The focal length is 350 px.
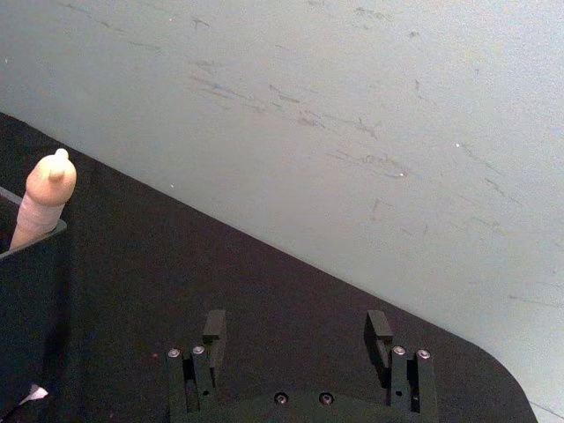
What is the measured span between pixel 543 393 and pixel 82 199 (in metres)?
0.604

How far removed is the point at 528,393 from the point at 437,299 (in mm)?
174

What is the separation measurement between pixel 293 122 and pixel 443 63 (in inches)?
6.33

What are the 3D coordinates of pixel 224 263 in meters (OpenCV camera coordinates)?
(-0.063, 0.058, 0.387)

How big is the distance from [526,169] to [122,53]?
1.556 ft

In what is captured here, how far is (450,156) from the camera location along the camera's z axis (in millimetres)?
359

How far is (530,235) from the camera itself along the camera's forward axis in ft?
1.195

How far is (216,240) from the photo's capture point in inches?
16.44

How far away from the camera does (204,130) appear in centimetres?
43.1

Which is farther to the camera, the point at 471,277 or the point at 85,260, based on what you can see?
the point at 471,277

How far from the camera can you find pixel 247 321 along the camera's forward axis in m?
0.333

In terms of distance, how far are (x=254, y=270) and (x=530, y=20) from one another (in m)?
0.353

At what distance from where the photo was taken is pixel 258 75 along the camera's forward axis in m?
0.388

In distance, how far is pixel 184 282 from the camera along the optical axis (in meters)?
0.347

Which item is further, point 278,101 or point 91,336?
point 278,101

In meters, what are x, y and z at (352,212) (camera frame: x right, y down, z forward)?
(0.085, 0.001, 0.414)

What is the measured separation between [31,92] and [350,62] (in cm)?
44.2

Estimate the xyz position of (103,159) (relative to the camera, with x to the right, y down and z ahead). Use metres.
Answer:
(-0.252, -0.074, 0.490)

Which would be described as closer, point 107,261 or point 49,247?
point 49,247

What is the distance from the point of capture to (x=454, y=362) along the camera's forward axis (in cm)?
37.8

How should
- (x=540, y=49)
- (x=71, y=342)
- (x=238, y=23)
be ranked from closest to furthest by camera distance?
(x=71, y=342) → (x=540, y=49) → (x=238, y=23)

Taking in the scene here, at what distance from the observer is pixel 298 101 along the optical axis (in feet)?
1.266

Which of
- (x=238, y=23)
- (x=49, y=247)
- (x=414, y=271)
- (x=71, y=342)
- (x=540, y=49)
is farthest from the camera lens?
(x=414, y=271)
